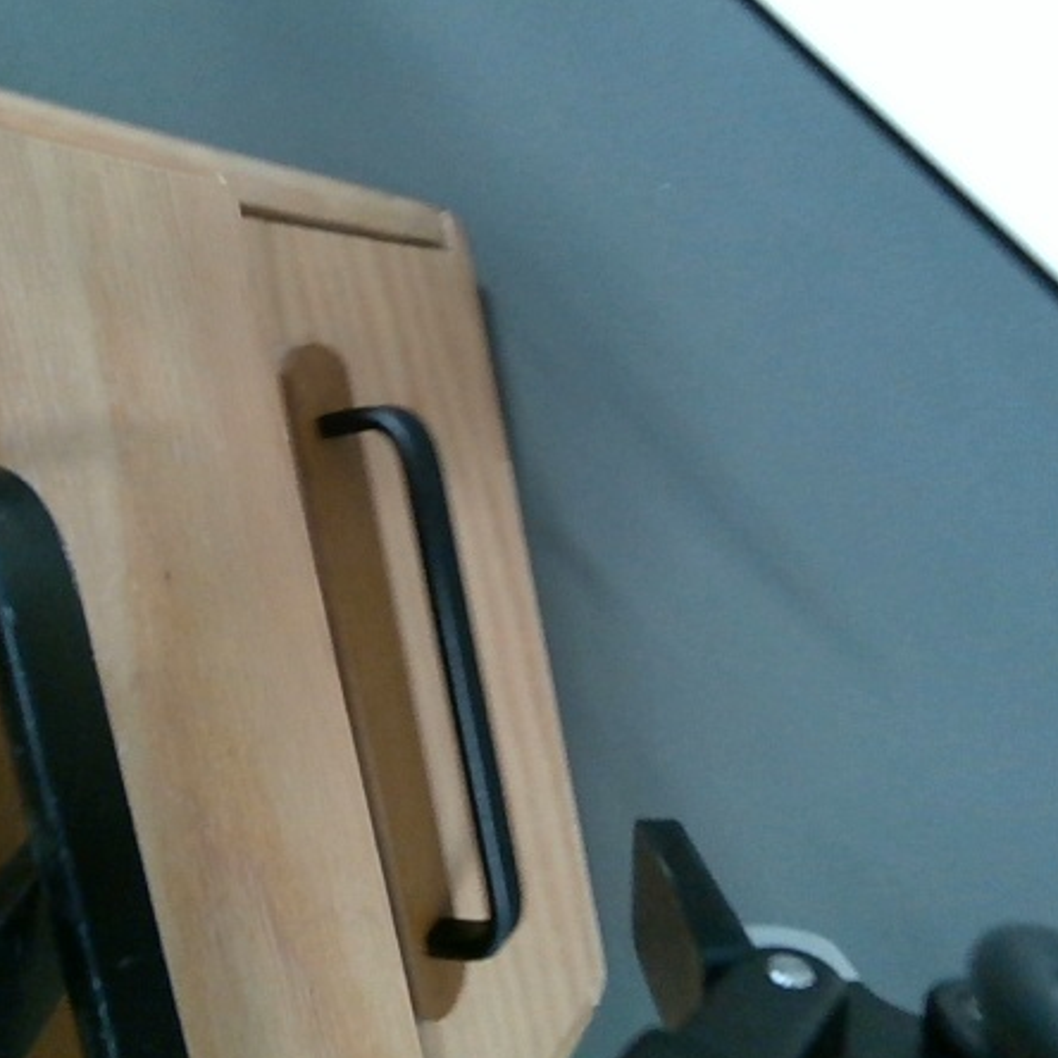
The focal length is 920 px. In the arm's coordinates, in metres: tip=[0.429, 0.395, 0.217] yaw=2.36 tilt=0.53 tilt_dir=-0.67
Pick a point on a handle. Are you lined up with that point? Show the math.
Handle: pixel (456, 937)
Spot straight below the gripper: (353, 836)
Offset right in the picture ~ -0.036 m (measured in the arm's xy plane; from this camera angle, the point appears right of the landing spot)
Offset up in the picture ~ -0.093 m
Picture right, in the arm's axes = (cos(yaw), sin(yaw)) = (cos(2.36), sin(2.36)) = (-0.710, 0.704)
Picture up, in the arm's axes = (-sin(yaw), cos(yaw)) = (-0.704, -0.710)
Move = offset right * picture right + offset up * picture up = -0.036 * (-0.710, 0.704) + (-0.093) * (-0.704, -0.710) = (0.091, 0.041) m
Goal = tip + move = (0.429, 0.395) + (0.091, 0.041) = (0.520, 0.436) m
Distance to move = sqrt(0.091**2 + 0.041**2) = 0.100 m
Lined up (within 0.02 m)? 0.100 >= 0.02, so no
